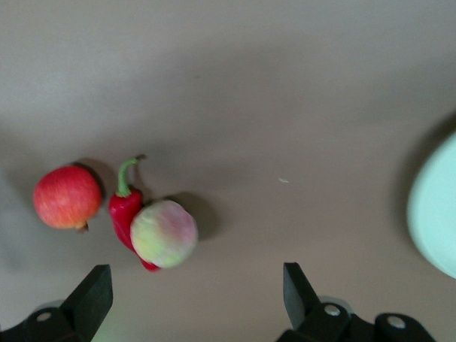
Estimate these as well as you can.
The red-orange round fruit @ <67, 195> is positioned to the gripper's left.
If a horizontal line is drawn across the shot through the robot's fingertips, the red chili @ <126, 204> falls above it.
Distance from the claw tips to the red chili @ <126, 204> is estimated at 23 cm.
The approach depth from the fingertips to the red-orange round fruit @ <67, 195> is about 19 cm.
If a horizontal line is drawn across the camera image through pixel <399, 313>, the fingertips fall above it.
